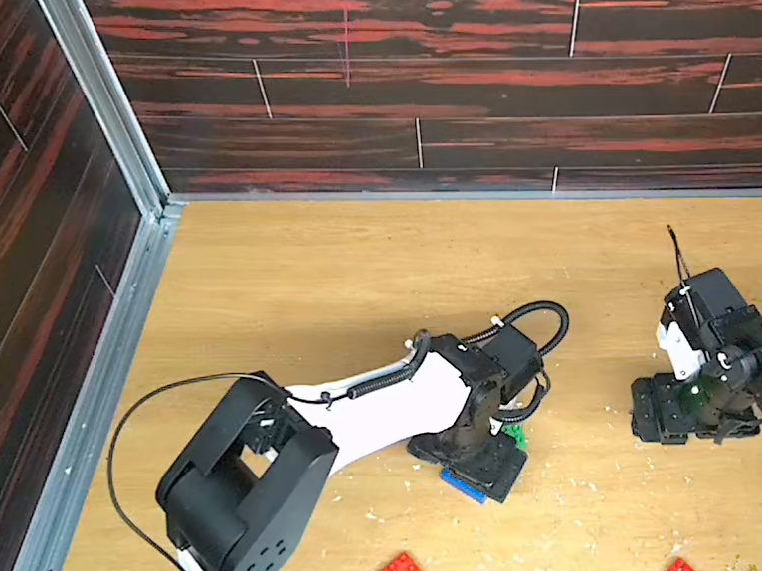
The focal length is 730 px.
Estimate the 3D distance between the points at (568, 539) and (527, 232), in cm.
49.5
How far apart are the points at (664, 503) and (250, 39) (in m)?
0.822
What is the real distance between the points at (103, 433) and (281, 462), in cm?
61.0
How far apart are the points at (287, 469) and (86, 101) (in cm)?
82.2
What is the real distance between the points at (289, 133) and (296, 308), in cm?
27.7
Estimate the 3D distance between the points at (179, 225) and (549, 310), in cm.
69.7
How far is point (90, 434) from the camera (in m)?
0.989
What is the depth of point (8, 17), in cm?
88.9
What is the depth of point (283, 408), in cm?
52.6
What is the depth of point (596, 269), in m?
1.143
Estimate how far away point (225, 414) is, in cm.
51.4
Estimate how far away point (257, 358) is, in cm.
103.1
